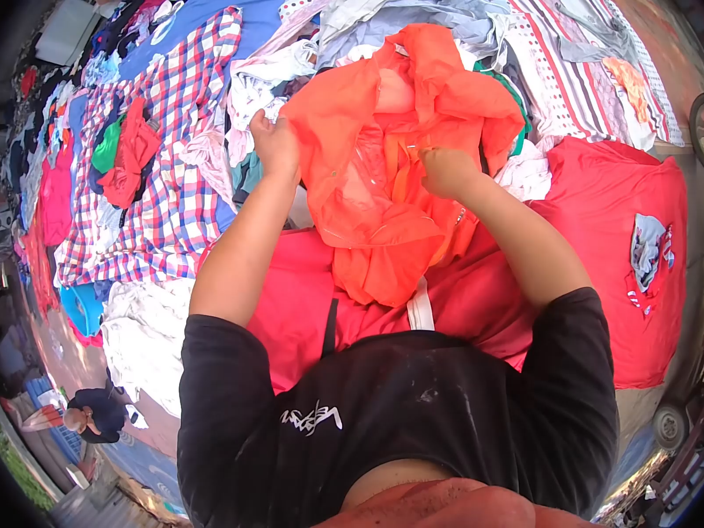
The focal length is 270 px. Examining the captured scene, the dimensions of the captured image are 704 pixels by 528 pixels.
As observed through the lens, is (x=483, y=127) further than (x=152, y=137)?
No

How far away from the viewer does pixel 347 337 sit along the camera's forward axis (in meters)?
0.45

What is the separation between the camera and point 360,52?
54.4cm

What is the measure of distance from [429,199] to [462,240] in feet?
0.35

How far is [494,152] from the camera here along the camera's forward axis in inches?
19.91

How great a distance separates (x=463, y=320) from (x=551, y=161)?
60.1 cm

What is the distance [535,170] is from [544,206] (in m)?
0.36

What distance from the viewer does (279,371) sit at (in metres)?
0.43

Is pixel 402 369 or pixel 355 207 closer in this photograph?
pixel 402 369

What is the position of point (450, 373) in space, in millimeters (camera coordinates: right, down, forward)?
(119, 135, 294)

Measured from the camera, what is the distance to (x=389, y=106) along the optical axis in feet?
1.54

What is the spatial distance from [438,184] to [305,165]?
0.23m

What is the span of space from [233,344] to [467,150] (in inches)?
22.01

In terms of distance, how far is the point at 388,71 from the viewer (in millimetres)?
413

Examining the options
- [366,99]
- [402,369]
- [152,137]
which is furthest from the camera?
[152,137]

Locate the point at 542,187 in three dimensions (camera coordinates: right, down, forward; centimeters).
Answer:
(56.3, -22.1, 63.1)

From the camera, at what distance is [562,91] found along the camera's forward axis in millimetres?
622

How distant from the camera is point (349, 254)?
0.53m

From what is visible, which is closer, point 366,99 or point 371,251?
point 366,99

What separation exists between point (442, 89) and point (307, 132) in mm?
252

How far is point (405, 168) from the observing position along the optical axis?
1.829 ft

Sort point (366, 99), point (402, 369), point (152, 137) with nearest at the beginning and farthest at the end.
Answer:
point (402, 369)
point (366, 99)
point (152, 137)

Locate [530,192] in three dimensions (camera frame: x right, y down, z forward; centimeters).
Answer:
(50.2, -19.6, 61.9)
